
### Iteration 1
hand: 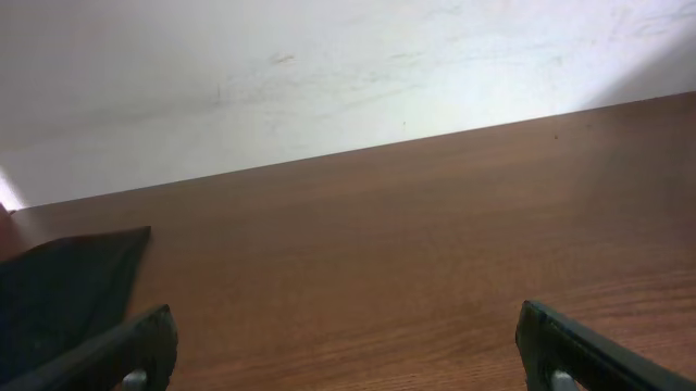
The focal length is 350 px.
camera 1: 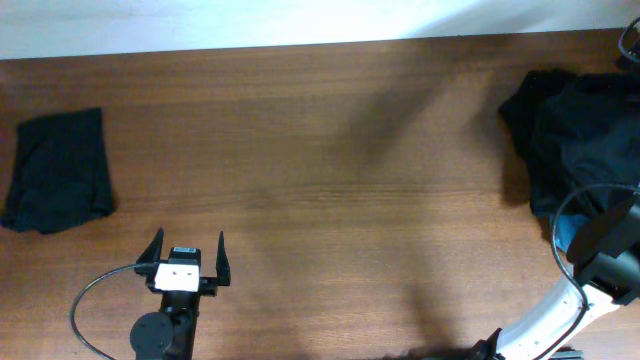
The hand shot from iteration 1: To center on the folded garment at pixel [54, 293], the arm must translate left.

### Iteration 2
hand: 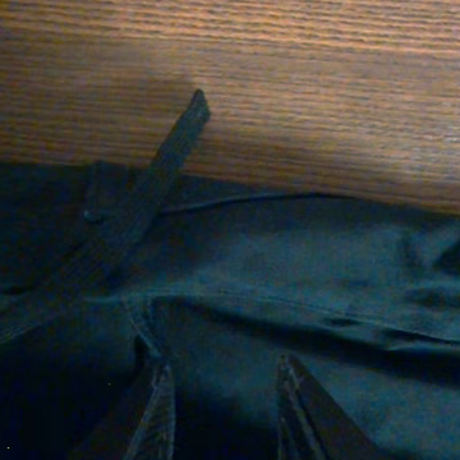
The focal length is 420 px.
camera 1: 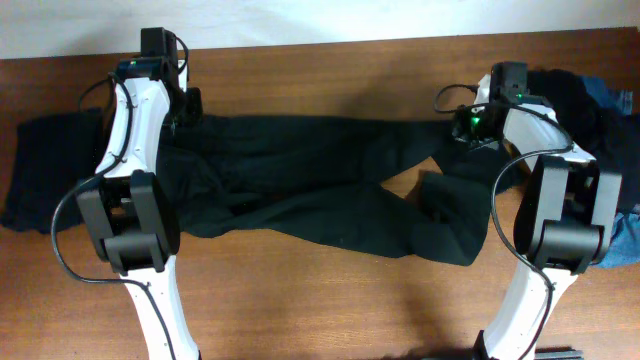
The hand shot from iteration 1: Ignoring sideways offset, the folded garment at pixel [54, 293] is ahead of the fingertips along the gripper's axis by twenty-one centimetres.
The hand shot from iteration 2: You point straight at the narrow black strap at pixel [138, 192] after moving three centimetres to the left and three centimetres up.
